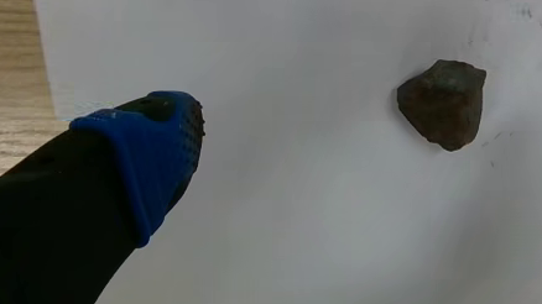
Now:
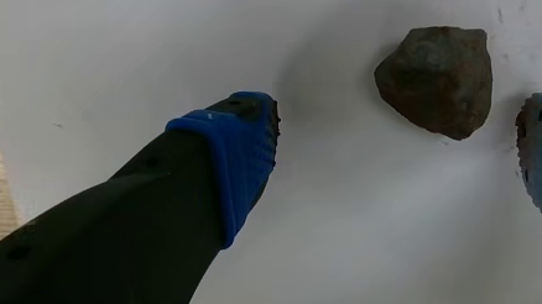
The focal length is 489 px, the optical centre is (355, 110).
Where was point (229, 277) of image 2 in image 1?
[260, 274]
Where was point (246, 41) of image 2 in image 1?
[277, 68]
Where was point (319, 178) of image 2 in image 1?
[336, 178]
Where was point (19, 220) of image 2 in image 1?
hidden
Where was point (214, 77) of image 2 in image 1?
[251, 98]
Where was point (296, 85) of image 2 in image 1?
[316, 101]
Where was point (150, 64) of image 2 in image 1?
[199, 91]
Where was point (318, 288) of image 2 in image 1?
[337, 278]
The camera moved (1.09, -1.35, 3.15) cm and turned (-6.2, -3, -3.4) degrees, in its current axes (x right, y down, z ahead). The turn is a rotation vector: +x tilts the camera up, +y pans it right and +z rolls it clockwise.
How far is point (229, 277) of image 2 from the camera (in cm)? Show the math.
Match in image 1: (260, 274)
Lens distortion: small
Without the rotation = (260, 274) rotated by (6.2, 3, 3.4) degrees = (281, 211)
Shift in y = 211 - 277 = -66 px
Pixels from centre = 211 - 110 = 101 px
Depth = (focal length × move down - pixels from centre × move ahead) / shift = (489 × (-1.35) - 101 × 3.15) / (-66) = (-660.15 - 318.15) / (-66) = -978.3 / (-66) = 14.8 cm
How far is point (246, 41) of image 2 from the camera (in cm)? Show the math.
Match in image 1: (277, 68)
Lens distortion: small
Without the rotation = (277, 68) rotated by (6.2, 3, 3.4) degrees = (306, 11)
Shift in x = 306 - 246 = 60 px
Pixels from centre = 306 - 355 = -49 px
Depth = (focal length × move right - pixels from centre × move ahead) / shift = (489 × 1.09 - (-49) × 3.15) / 60 = (533.01 - (-154.35)) / 60 = 687.36 / 60 = 11.5 cm
